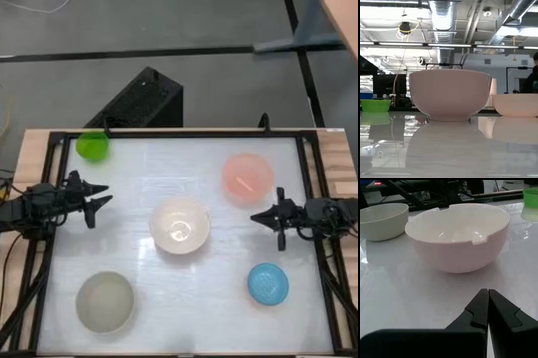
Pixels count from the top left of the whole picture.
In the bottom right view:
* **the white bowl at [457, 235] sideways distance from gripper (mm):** left by 40
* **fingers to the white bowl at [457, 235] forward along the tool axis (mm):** 289
